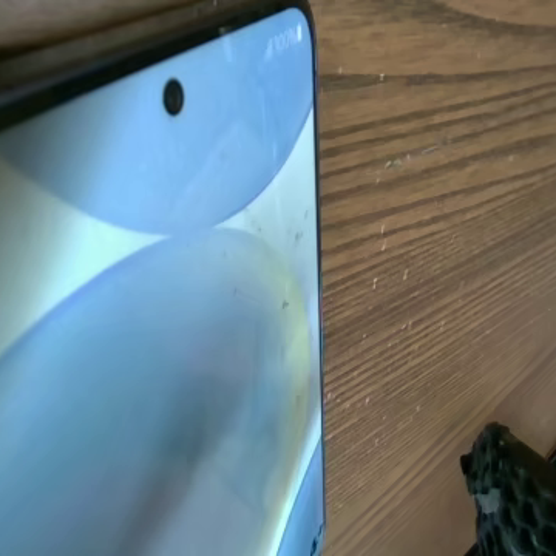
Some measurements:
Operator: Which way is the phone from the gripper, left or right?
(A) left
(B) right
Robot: (A)
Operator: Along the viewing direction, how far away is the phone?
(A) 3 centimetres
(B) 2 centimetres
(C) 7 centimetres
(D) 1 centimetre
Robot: (C)
